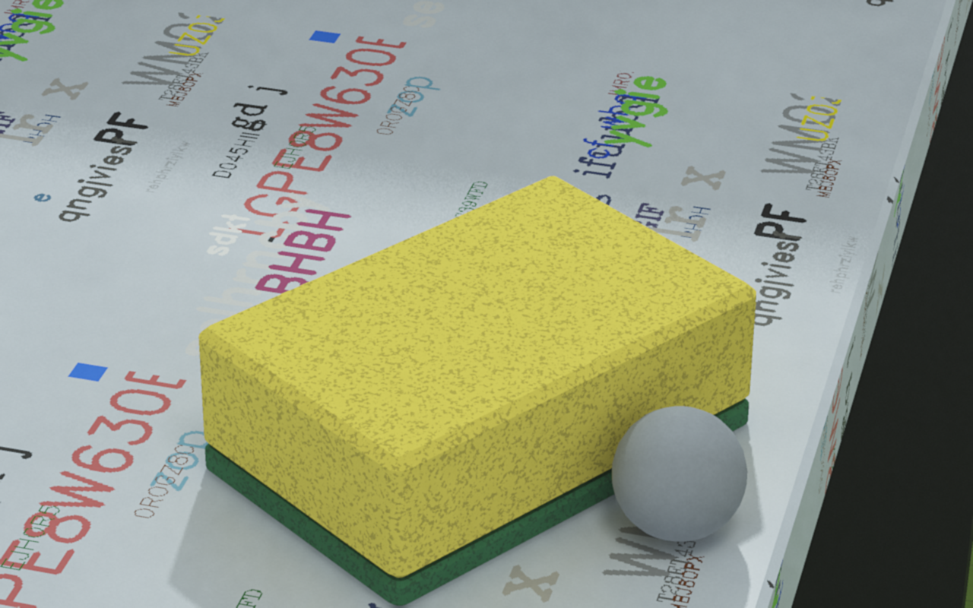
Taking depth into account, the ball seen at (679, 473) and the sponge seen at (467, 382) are 0.044 meters apart.
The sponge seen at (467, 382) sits 0.559 meters from the camera.
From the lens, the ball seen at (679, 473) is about 0.557 meters away.
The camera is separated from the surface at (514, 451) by 0.557 meters.
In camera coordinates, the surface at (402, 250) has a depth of 0.600 meters.
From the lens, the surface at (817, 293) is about 0.652 meters away.
